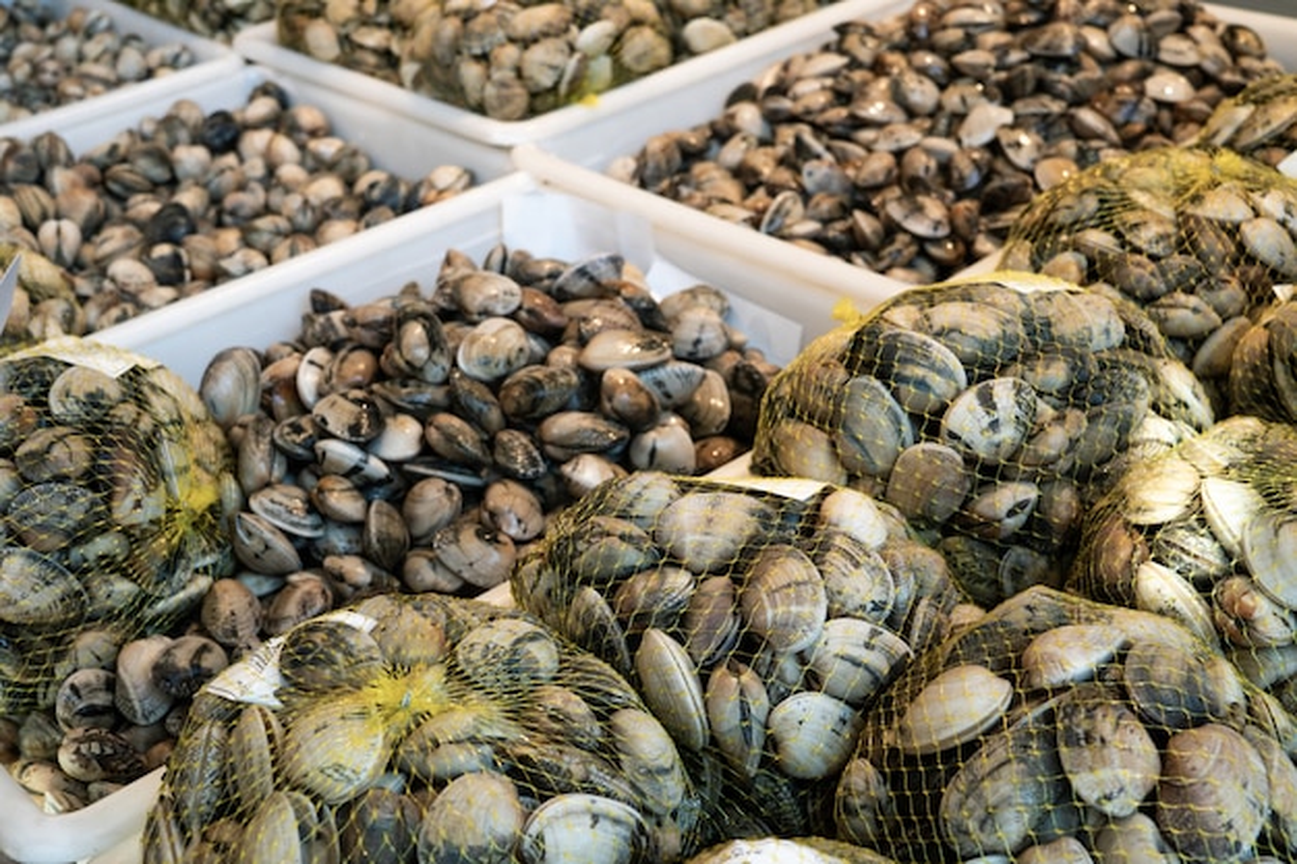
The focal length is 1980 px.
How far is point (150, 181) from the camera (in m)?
1.320
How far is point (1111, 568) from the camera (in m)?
0.730
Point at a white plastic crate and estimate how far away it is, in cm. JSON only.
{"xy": [475, 237], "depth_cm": 119.8}
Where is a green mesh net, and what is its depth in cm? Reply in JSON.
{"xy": [981, 415], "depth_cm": 77.1}
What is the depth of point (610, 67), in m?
1.294
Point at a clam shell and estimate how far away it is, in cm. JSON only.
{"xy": [1107, 751], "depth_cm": 63.2}
